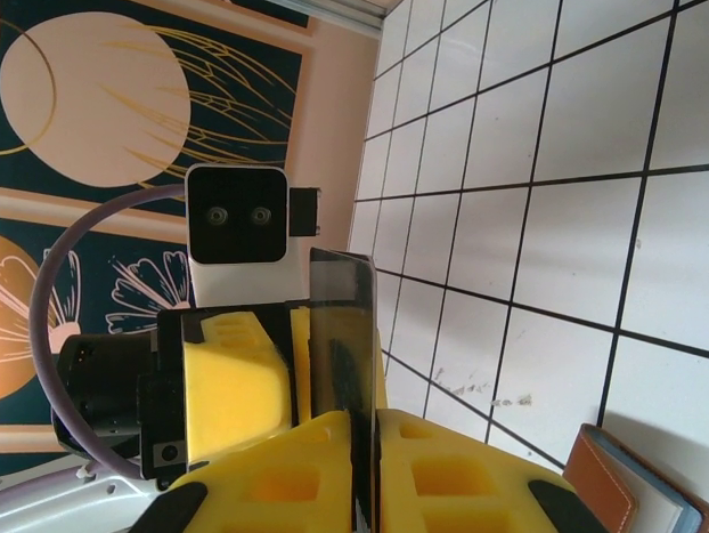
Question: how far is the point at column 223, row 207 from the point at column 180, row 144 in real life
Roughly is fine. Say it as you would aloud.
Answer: Sixty centimetres

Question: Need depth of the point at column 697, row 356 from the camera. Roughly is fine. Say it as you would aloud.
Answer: Twenty-four centimetres

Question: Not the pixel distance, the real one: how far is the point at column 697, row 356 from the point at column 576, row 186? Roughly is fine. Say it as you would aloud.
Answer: Fourteen centimetres

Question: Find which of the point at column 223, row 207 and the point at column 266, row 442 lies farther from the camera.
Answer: The point at column 223, row 207

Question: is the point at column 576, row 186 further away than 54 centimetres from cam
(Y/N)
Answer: N

